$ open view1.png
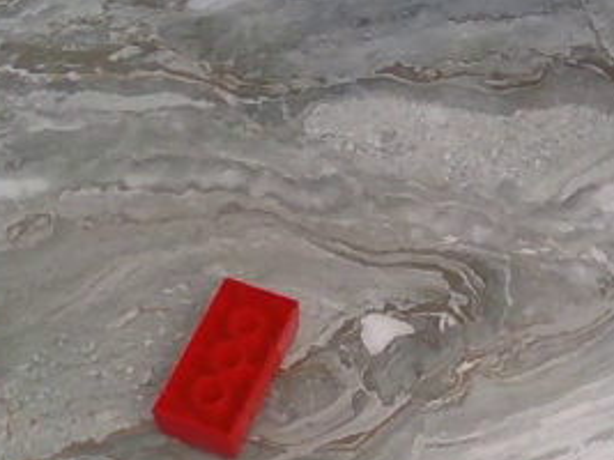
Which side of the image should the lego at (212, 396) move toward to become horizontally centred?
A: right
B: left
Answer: A
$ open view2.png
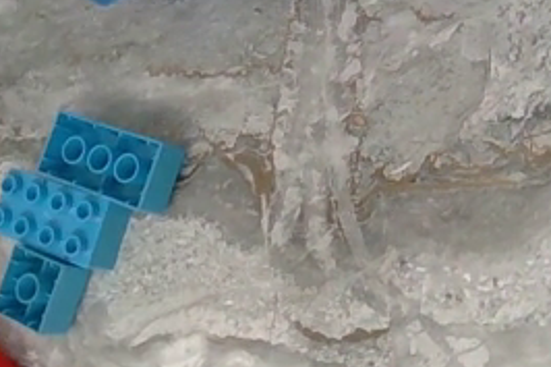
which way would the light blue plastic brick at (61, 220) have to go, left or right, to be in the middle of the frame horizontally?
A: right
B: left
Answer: A
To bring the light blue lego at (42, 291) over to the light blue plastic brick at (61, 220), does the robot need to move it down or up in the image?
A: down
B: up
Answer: B
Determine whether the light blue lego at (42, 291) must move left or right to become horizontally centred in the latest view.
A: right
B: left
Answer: A
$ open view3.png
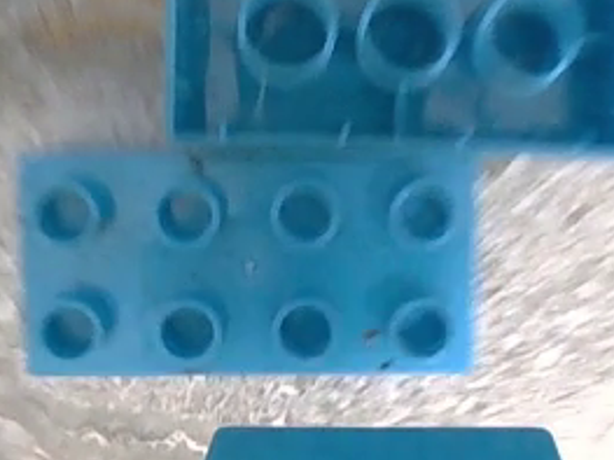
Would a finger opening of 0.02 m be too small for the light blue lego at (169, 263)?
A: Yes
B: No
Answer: A
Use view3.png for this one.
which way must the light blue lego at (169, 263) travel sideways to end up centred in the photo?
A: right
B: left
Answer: A
